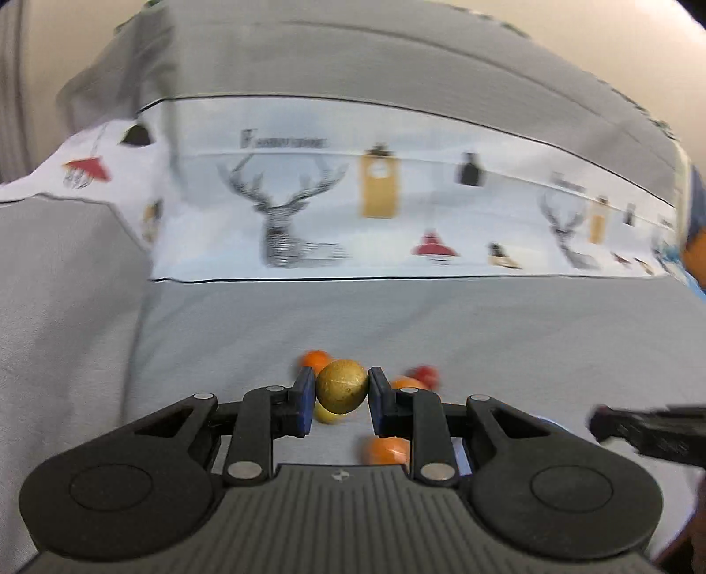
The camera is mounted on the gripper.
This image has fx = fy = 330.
I'd like the distance from the camera to pixel (267, 515). I need it in meters.
About 0.048 meters from the camera.
Find the depth of pixel (534, 214). I need it in meters.
That's 0.605 meters.
Pixel (417, 412) or pixel (328, 445), farther from camera?
Pixel (328, 445) lies farther out.
Please give distance of pixel (534, 214) from pixel (107, 327). I need it in meters.
It comes to 0.747 meters.
Pixel (170, 401) — depth? I need it in meters.
The depth is 0.281 meters.
Less than 0.5 meters between the lens and pixel (96, 365)?
yes
If I'm looking through this camera, how far away is pixel (107, 327)? I need it in meters.
Maybe 0.256 meters.
Please estimate how far pixel (267, 515) lies from pixel (170, 401). I need it in meters.
Somewhere around 0.289 meters.
